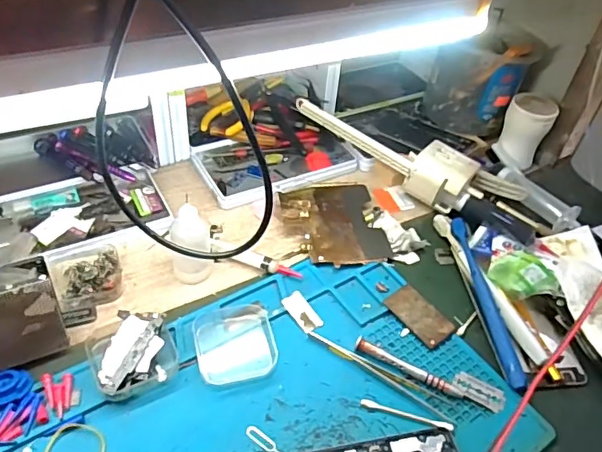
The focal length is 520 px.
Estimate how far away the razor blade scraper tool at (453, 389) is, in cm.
42.8
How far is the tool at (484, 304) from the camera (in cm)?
48.7
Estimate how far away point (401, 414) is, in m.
0.400
